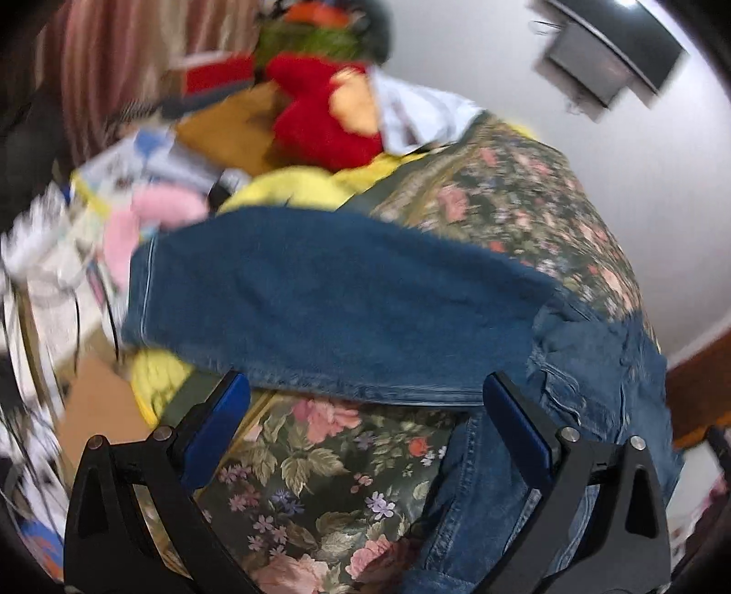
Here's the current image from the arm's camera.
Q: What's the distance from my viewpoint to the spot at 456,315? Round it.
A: 24cm or so.
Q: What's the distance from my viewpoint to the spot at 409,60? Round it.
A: 112cm or so.
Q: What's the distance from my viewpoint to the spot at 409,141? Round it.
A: 44cm or so.
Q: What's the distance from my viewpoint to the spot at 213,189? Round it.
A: 36cm or so.
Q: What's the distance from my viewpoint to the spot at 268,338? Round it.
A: 18cm or so.
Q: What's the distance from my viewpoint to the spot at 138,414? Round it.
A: 17cm or so.
